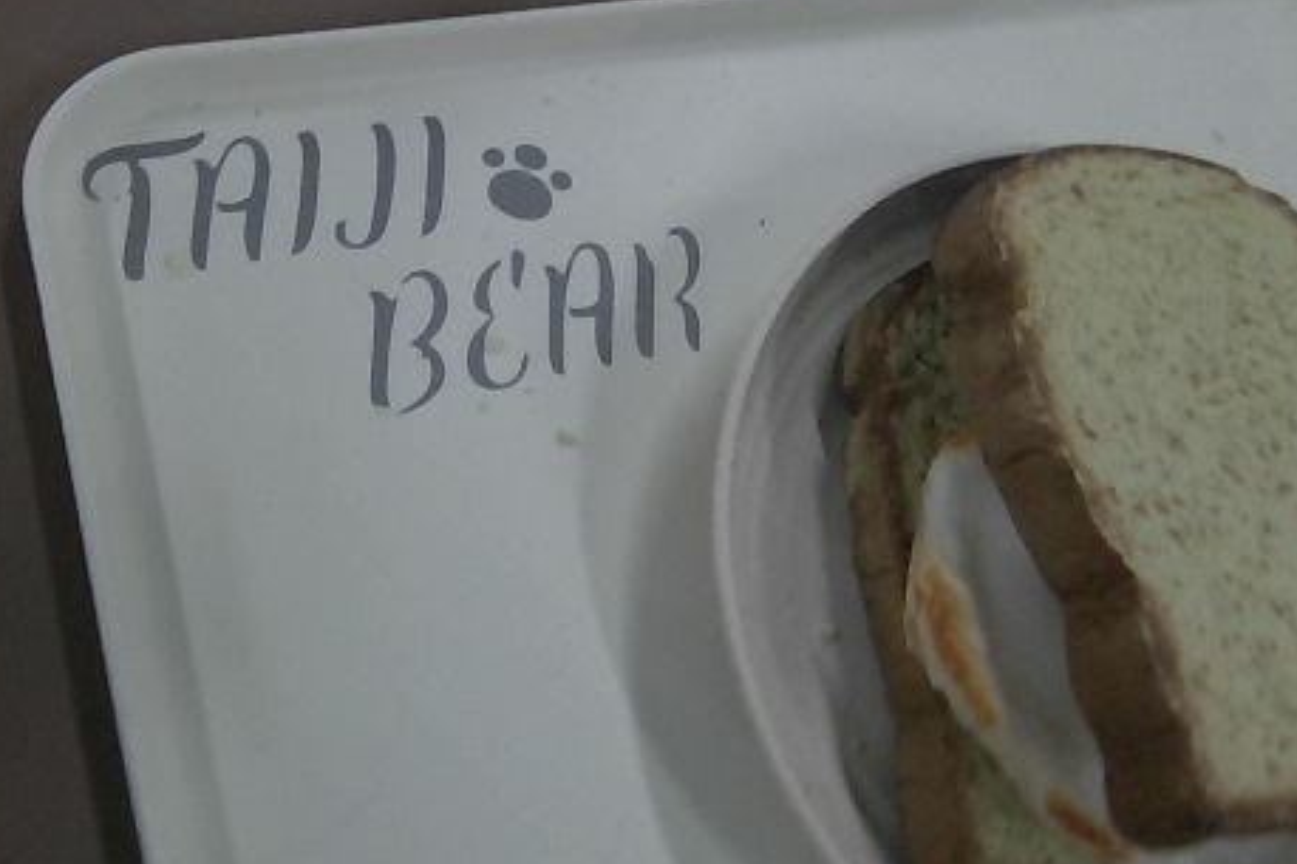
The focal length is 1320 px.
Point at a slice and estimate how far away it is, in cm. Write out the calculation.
Pixel: (1159, 327)
Edge pixels: (1129, 147), (1231, 831)
Span in the image = √((1231 - 1129)² + (831 - 147)²) = 692 px
Physical span ≈ 13.3 cm
Depth = focal length · physical span / span in the image = 1320 · 13.3 / 692 = 25.4 cm
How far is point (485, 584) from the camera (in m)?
0.262
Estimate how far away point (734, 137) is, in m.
0.314
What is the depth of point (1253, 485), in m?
0.246
